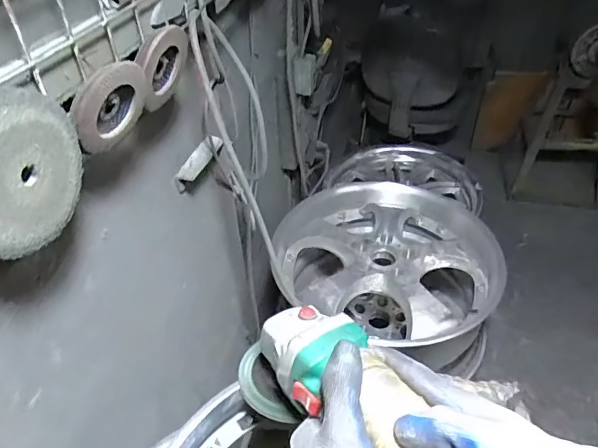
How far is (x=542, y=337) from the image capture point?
150.5cm

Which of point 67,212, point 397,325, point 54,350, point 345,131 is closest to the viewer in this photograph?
point 67,212

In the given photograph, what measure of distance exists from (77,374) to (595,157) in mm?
2005

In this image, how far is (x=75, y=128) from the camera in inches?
16.90

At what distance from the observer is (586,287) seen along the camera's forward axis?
66.96 inches

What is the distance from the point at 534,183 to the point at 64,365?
185.0cm

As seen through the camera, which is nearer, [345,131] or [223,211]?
[223,211]

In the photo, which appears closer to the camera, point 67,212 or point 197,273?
point 67,212

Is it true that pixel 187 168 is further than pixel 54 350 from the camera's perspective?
Yes

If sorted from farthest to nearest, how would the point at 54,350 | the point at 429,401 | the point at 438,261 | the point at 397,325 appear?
the point at 397,325 → the point at 438,261 → the point at 54,350 → the point at 429,401

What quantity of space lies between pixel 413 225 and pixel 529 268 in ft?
2.650

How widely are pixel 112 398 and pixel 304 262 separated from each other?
62.8cm

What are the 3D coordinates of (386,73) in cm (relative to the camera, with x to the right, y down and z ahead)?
(30.6, -52.5, 165.0)

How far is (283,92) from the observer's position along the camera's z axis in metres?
1.209

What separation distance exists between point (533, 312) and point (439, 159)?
23.32 inches

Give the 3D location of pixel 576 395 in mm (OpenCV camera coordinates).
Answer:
(804, 496, 1369)

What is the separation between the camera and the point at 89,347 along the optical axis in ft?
2.070

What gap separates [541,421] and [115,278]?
1.242m

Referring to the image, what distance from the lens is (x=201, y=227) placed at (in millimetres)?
844

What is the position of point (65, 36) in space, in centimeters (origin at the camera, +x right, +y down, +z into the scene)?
(-21.0, -16.9, 42.6)

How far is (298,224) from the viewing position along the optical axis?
1.103 meters

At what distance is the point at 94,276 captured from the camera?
59.8 centimetres

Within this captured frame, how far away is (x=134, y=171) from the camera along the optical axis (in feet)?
2.116
